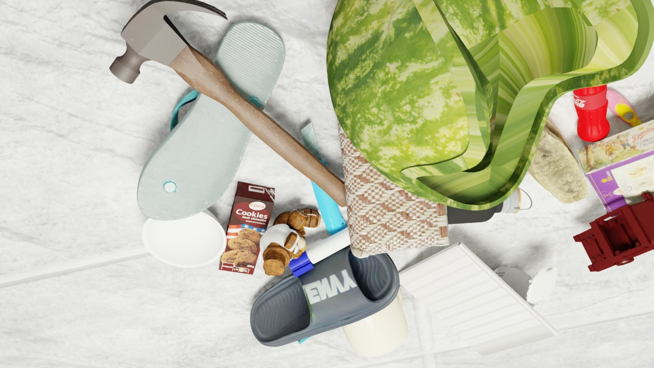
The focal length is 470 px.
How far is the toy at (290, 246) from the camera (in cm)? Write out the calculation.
Opposite edges: (317, 210), (265, 273)
Actual span ~ 10.9 cm
Apparent span = sqrt((317 - 265)**2 + (273 - 210)**2) = 82 px
Depth = focal length * actual span / apparent span = 470 * 10.9 / 82 = 62.5 cm
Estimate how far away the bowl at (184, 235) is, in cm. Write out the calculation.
Opposite edges: (144, 246), (225, 234)
Actual span ~ 11.3 cm
Apparent span = sqrt((225 - 144)**2 + (246 - 234)**2) = 82 px
Depth = focal length * actual span / apparent span = 470 * 11.3 / 82 = 64.8 cm
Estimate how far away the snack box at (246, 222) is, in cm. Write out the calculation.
Opposite edges: (257, 184), (237, 272)
Actual span ~ 12.7 cm
Apparent span = sqrt((257 - 237)**2 + (272 - 184)**2) = 90 px
Depth = focal length * actual span / apparent span = 470 * 12.7 / 90 = 66.3 cm
